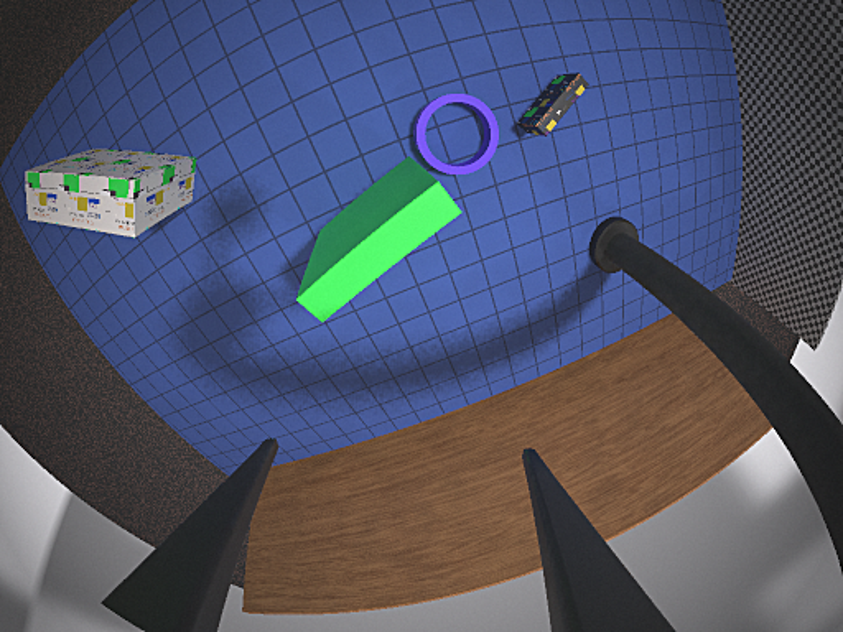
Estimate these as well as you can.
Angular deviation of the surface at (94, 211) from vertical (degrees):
90
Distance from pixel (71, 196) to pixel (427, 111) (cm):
38.7
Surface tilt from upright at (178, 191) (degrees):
0
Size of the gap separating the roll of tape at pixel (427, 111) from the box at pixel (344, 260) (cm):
1.1
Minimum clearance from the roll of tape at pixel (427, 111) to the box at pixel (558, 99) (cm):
3.3
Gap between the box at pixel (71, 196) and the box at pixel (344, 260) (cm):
17.8
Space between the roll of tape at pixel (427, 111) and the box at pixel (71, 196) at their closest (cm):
26.6
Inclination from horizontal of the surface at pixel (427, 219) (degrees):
0
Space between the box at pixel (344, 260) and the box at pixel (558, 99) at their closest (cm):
13.3
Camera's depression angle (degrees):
56
